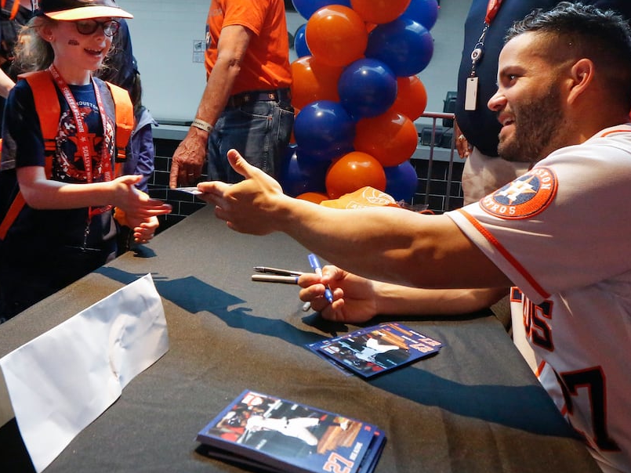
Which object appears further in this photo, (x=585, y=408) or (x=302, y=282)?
(x=302, y=282)

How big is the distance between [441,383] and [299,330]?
0.30m

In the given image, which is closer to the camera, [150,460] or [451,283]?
[150,460]

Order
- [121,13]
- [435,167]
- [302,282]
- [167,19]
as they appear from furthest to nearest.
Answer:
[167,19], [435,167], [121,13], [302,282]

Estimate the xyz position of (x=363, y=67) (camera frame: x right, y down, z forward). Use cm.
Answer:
(24, -83, 257)

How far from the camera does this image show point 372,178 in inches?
104

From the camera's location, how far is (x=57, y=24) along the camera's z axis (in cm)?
138

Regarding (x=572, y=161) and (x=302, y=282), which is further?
(x=302, y=282)

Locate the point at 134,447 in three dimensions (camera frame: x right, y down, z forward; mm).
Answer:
(-218, 255, 682)

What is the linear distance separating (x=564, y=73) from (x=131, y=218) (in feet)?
3.51

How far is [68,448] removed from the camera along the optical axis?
680 mm

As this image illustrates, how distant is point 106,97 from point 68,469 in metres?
1.15

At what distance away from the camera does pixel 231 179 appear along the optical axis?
243 cm

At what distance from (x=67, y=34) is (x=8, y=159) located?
0.35 meters

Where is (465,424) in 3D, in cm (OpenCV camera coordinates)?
(21, 27, 76)

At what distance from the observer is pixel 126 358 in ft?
2.78

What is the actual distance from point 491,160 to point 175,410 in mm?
1540

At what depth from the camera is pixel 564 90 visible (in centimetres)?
96

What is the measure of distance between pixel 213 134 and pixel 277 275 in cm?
135

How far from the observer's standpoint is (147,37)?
27.6ft

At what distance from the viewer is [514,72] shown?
3.28ft

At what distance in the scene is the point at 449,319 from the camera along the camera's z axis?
46.3 inches

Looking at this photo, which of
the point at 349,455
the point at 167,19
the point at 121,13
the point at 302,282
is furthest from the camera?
the point at 167,19
